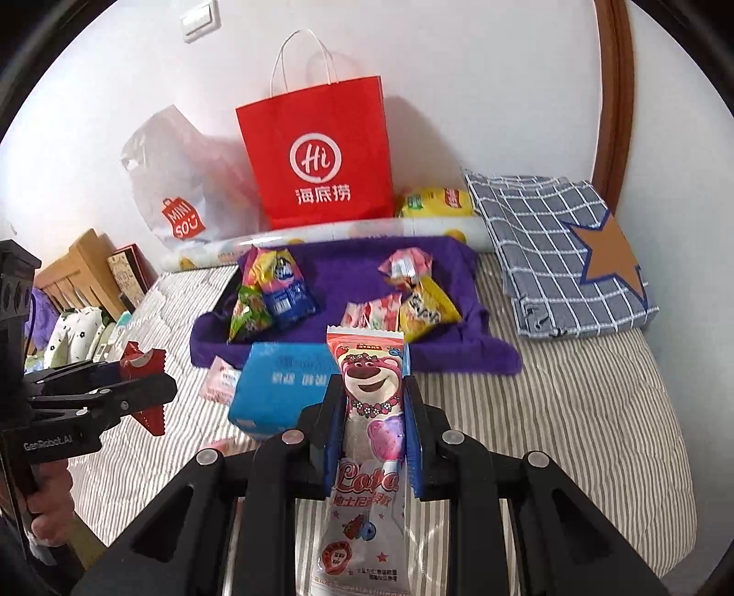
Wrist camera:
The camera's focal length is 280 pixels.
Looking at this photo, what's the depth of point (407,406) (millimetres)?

The depth is 100 millimetres.

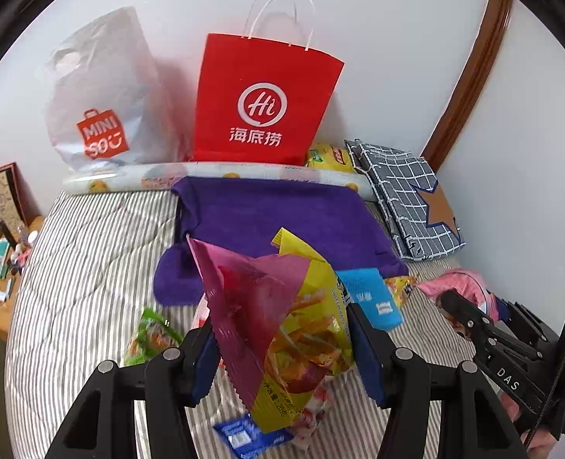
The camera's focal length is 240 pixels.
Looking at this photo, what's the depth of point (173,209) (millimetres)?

The depth is 362 millimetres.

